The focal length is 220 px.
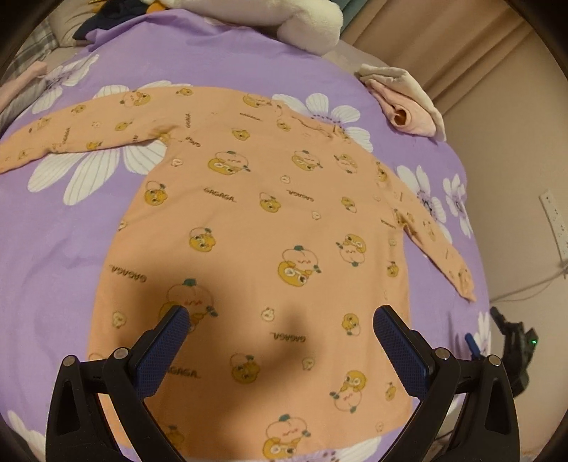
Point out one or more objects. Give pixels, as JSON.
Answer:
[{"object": "purple flowered bedsheet", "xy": [57, 248]}]

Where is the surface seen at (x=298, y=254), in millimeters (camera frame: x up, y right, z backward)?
(-11, 16, -223)

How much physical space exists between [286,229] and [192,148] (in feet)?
0.468

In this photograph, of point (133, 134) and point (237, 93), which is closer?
point (133, 134)

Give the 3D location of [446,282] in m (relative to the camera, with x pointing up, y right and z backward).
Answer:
(-0.079, 0.334, -0.353)

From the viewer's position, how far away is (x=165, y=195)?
7.19 inches

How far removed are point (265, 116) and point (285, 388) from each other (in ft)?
1.150

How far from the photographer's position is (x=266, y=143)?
270 mm

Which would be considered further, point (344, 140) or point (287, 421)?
point (344, 140)

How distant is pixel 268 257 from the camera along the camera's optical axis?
0.206m

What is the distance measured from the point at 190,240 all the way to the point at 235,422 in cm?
15.9

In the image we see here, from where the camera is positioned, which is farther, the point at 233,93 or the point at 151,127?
the point at 233,93

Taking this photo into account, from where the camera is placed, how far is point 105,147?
17.1 centimetres

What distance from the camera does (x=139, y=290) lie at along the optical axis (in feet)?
0.465

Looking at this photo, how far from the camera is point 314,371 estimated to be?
0.177m

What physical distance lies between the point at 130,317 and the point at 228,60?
0.473 m

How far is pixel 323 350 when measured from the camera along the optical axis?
19.0cm

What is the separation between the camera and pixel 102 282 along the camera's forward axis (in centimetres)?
12.9
